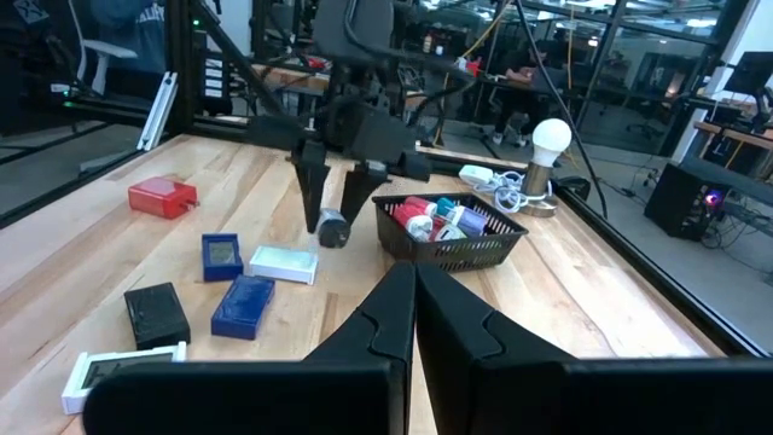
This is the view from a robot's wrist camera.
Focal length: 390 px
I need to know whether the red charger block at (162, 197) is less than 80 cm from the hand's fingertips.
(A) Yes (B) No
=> A
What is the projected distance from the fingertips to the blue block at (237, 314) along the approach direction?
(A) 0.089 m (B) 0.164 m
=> B
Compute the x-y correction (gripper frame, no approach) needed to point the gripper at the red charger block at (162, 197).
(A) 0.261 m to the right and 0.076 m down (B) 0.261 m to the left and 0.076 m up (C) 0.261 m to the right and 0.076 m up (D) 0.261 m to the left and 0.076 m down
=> D
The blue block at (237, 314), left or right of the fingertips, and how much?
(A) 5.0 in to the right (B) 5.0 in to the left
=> B
